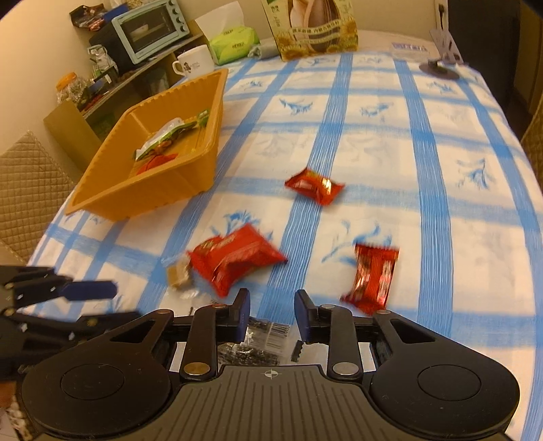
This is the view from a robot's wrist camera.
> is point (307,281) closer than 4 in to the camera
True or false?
False.
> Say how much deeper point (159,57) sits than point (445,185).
27.3 in.
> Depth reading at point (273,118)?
13.1 in.
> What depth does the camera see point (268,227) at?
8.9 in.
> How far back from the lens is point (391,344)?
2.5 in.
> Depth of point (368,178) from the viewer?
9.0 in.
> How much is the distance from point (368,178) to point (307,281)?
4.7 in.
